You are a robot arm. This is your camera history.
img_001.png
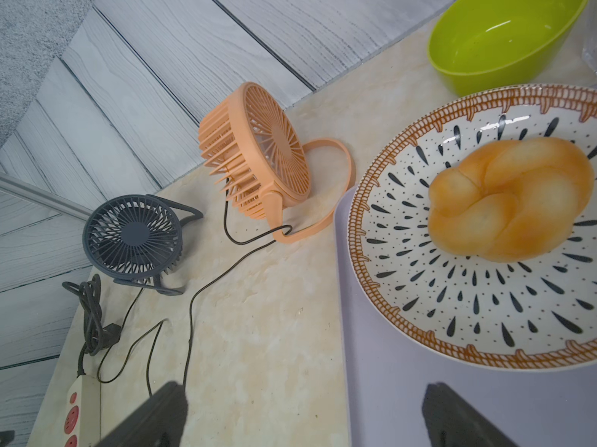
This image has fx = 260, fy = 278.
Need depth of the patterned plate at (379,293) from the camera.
It's about 20.3 cm away.

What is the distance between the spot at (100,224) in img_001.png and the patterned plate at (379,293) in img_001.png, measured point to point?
Roughly 39.3 cm in a straight line.

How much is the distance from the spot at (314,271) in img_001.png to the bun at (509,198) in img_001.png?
My estimate is 18.3 cm.

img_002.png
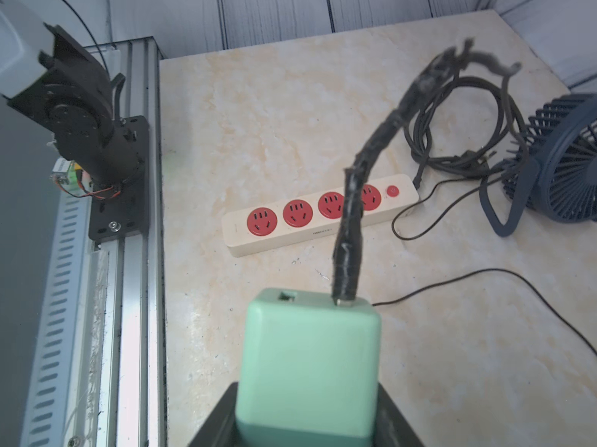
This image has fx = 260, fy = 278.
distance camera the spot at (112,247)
Around 33.4 cm.

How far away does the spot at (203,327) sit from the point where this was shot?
The camera is 28.7 cm from the spot at (203,327).

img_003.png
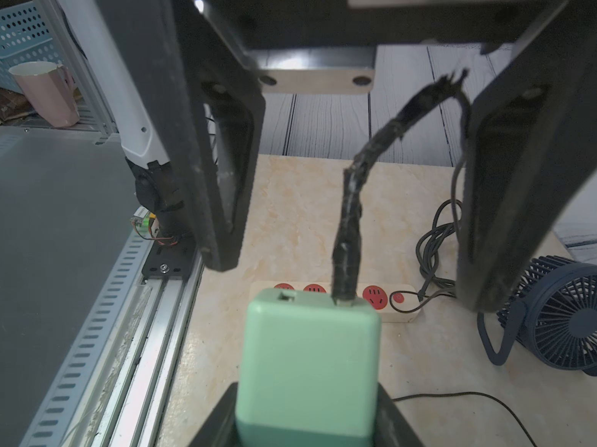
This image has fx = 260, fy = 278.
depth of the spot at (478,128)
The spot at (478,128) sits about 8.9 cm away.

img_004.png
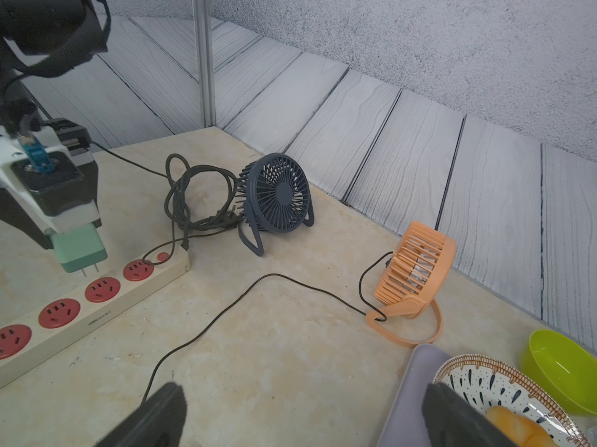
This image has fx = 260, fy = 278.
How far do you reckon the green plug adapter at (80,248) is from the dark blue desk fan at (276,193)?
Close to 25.8 cm.

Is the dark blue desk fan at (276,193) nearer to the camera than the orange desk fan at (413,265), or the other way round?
The orange desk fan is nearer.

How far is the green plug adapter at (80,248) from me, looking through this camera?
The camera is 29.0 cm from the green plug adapter at (80,248).

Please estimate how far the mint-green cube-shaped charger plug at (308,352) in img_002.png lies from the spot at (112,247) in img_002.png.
35.6 cm

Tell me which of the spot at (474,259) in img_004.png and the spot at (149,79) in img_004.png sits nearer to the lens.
Pretty sure it's the spot at (474,259) in img_004.png.

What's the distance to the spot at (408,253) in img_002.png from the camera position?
I'd estimate 31.6 cm.

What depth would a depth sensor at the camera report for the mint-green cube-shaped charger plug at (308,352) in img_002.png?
It's roughly 7.2 cm from the lens.

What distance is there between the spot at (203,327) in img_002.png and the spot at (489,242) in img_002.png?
Just about 36.2 cm.

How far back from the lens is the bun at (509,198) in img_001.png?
16.7 cm from the camera.

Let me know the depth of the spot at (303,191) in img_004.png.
Maybe 46.7 cm.

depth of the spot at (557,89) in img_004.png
Estimated at 36.2 cm.

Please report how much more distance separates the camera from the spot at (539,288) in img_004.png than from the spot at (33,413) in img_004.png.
The spot at (539,288) in img_004.png sits 19.6 cm further back.

